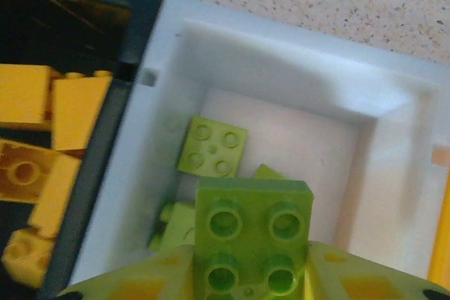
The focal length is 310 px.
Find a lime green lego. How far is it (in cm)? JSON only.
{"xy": [213, 149], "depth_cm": 16.8}
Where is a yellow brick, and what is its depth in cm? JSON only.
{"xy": [47, 213], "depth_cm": 15.3}
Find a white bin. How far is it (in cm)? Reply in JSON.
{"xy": [349, 118], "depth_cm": 17.7}
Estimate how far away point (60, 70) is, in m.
0.194
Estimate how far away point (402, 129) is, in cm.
13.2
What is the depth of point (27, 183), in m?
0.169
